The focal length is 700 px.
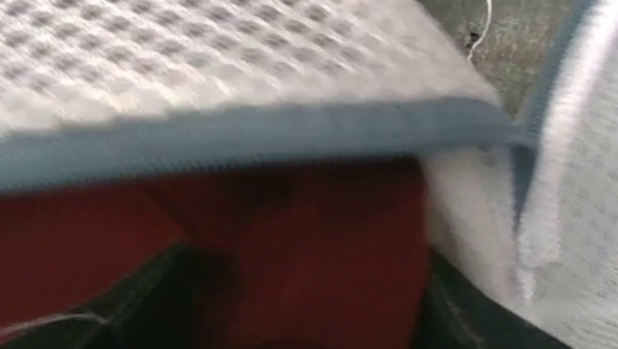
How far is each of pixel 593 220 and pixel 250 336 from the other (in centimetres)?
9.5

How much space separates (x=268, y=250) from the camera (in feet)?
0.42

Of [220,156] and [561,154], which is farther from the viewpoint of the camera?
[561,154]

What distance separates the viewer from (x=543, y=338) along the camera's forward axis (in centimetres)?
9.2

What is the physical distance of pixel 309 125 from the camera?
0.317 ft

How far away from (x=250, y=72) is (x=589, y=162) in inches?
4.22

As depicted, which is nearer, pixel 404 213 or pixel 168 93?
pixel 168 93

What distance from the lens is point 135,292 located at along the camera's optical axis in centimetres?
11.1

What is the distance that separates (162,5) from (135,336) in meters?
0.05

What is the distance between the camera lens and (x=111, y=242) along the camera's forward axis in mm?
139

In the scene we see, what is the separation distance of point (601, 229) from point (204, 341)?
0.336ft

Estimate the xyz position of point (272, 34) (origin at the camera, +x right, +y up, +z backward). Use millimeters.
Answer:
(-5, 21, -102)

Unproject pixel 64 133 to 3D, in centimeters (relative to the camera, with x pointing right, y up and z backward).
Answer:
(-3.3, 0.5, -9.4)

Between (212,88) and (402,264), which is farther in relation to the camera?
(402,264)

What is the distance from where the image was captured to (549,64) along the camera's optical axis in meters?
0.18

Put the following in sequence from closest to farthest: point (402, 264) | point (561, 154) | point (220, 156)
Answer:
point (220, 156), point (402, 264), point (561, 154)

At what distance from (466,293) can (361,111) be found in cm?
3.5

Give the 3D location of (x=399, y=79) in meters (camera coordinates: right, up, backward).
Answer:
(0.014, 0.014, -0.103)

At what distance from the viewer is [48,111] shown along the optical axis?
3.77 inches

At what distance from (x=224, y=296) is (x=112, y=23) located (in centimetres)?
5.7

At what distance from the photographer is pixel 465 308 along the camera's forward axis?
10.2cm

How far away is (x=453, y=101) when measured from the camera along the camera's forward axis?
0.11 m

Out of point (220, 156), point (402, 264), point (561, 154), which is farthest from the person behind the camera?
point (561, 154)
